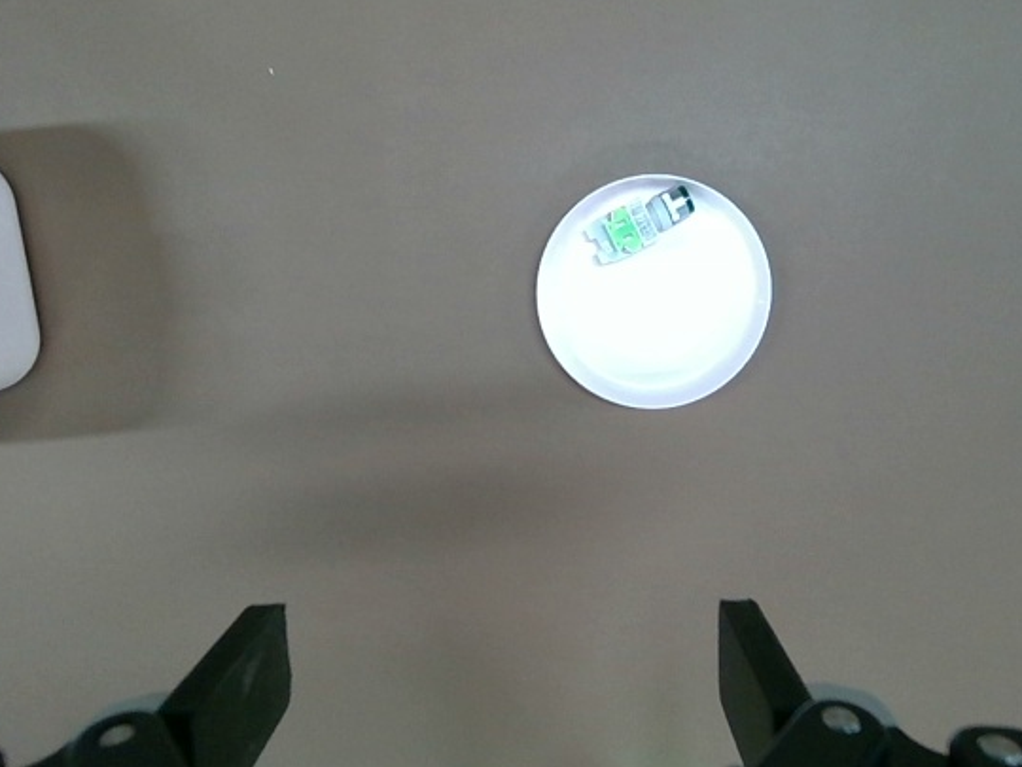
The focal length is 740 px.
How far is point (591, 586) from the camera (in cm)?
62.7
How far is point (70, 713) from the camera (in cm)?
66.2
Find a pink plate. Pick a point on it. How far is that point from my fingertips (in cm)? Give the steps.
Where the fingertips would meet: pixel (503, 616), depth: about 16.4 cm
Pink plate: pixel (655, 296), depth: about 59.2 cm
Forward = object depth - fingertip depth = 59.2 - 16.4 = 42.8 cm
Right of the fingertips: about 9.5 cm
Down from the fingertips: about -10.3 cm
Distance = sqrt(forward^2 + right^2 + down^2) = sqrt(42.8^2 + 9.5^2 + (-10.3)^2) = 45.0 cm
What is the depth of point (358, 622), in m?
0.64
